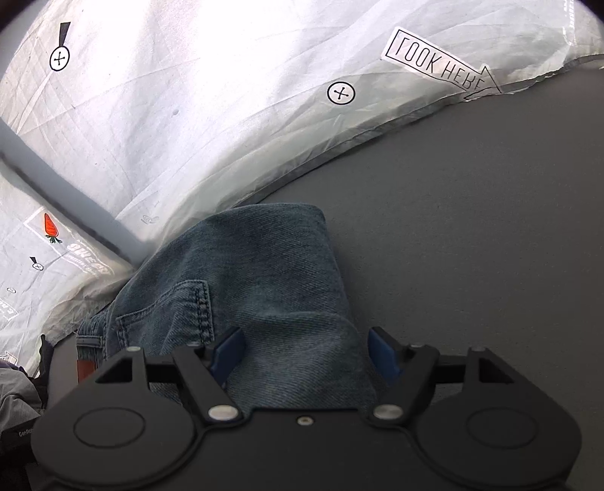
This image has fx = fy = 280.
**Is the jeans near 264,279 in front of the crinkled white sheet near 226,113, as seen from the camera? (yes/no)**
yes

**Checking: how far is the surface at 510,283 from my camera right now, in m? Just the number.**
0.137

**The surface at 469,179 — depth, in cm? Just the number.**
19.0

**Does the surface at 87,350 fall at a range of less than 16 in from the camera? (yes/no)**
yes

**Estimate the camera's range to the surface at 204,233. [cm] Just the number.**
18.0

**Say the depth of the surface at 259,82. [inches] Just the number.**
9.4

